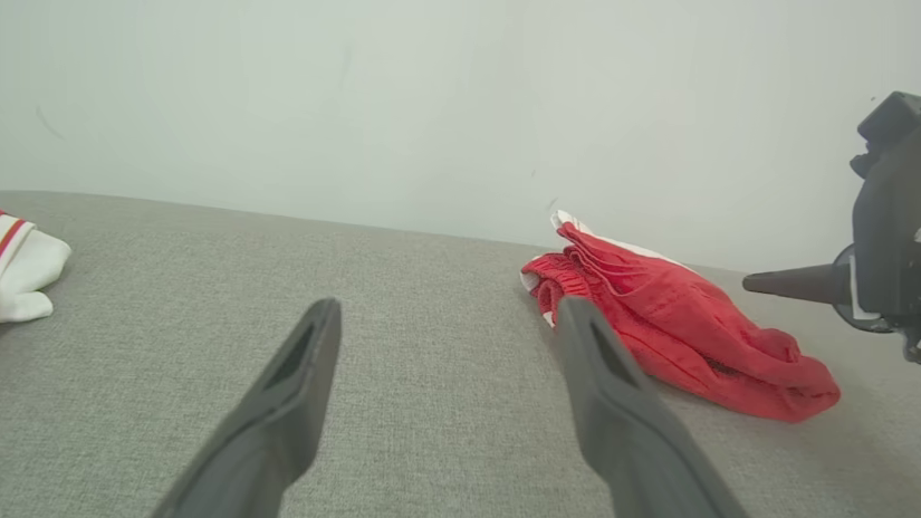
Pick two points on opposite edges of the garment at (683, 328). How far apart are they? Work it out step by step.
Physical size ≈ 20.3 cm
Opposite edges: (541, 257), (833, 404)
Size in the image = √((833 − 541)² + (404 − 257)²) = 327 px
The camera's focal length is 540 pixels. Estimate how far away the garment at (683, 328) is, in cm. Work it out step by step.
Distance = focal length × physical size / size in the image = 540 × 20.3 / 327 = 33.5 cm
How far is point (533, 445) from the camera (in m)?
0.276
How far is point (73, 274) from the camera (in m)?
0.344
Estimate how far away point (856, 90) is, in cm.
67.9
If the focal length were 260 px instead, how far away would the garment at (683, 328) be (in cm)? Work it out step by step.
Distance = focal length × physical size / size in the image = 260 × 20.3 / 327 = 16.1 cm
